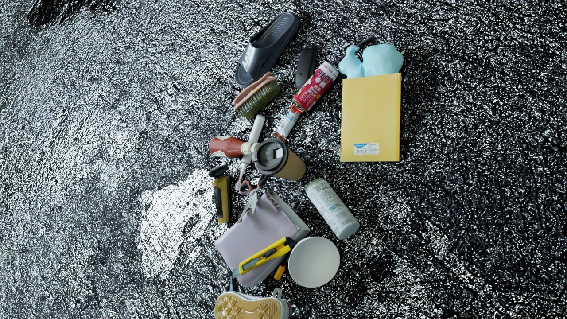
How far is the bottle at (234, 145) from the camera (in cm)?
111.4
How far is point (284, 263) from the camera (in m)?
0.952
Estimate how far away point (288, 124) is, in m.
1.083
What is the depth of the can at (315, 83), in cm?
106.7
